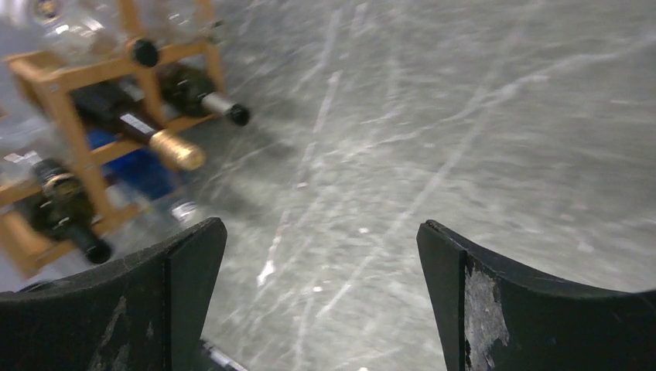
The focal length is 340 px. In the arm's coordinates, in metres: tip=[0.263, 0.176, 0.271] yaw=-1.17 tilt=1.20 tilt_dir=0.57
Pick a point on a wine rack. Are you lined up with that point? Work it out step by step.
Wine rack: at (44, 79)
Spot straight below the gripper: (424, 263)
Gap right in the picture ~ -0.353 m
Gap up in the picture ~ 0.189 m
Picture right, in the arm's axes = (cos(yaw), sin(yaw)) = (cos(-1.17), sin(-1.17)) = (0.390, -0.921)
Picture up, in the arm's axes = (-sin(yaw), cos(yaw)) = (0.921, 0.390)
Move = gap right * picture right + gap up * picture up = -0.353 * (0.390, -0.921) + 0.189 * (0.921, 0.390) = (0.036, 0.399) m
New position = tip + move = (0.263, 0.176) + (0.036, 0.399) = (0.299, 0.575) m
Length of the move = sqrt(0.036**2 + 0.399**2) = 0.401 m
Lined up (within 0.02 m)? 0.401 >= 0.02, so no
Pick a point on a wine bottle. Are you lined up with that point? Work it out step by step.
Wine bottle: at (189, 93)
Spot straight below the gripper: (424, 263)
Gap right in the picture ~ -0.287 m
Gap up in the picture ~ 0.232 m
Picture right, in the arm's axes = (cos(yaw), sin(yaw)) = (cos(-1.17), sin(-1.17)) = (0.390, -0.921)
Picture up, in the arm's axes = (-sin(yaw), cos(yaw)) = (0.921, 0.390)
Move = gap right * picture right + gap up * picture up = -0.287 * (0.390, -0.921) + 0.232 * (0.921, 0.390) = (0.102, 0.355) m
New position = tip + move = (0.263, 0.176) + (0.102, 0.355) = (0.365, 0.531) m
Length of the move = sqrt(0.102**2 + 0.355**2) = 0.369 m
Lined up (within 0.02 m)? 0.369 >= 0.02, so no
